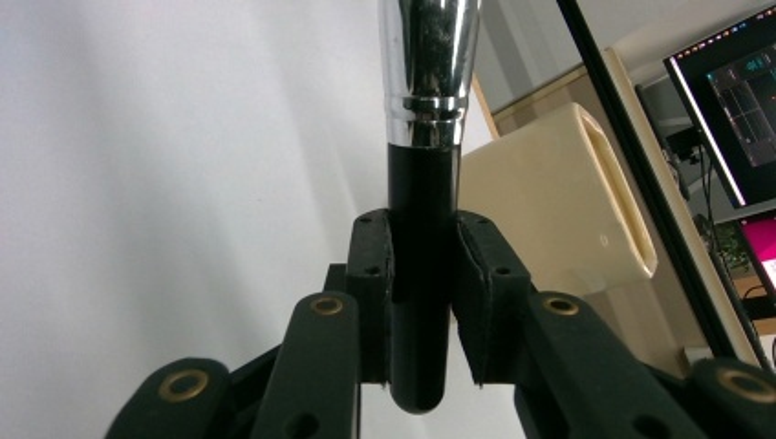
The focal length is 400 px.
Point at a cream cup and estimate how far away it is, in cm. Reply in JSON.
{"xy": [557, 203], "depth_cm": 16.7}
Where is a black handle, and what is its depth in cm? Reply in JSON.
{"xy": [421, 203], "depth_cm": 8.6}
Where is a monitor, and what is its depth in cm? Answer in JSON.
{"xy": [732, 101], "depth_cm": 132.3}
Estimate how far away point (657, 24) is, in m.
1.155
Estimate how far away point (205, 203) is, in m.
0.147
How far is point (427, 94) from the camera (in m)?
0.079
